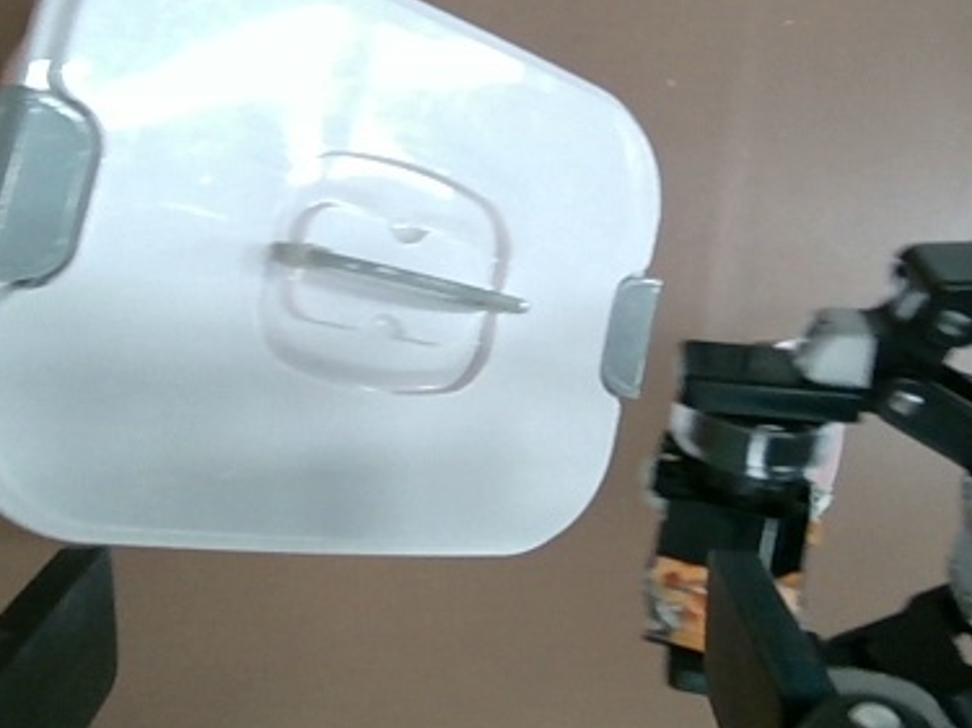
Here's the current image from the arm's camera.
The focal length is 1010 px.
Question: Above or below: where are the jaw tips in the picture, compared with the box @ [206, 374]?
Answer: Below

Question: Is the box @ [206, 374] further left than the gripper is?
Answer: Yes

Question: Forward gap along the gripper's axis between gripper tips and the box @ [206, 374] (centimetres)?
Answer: Approx. 21.3 cm

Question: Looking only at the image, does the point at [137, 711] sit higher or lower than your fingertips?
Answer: Lower

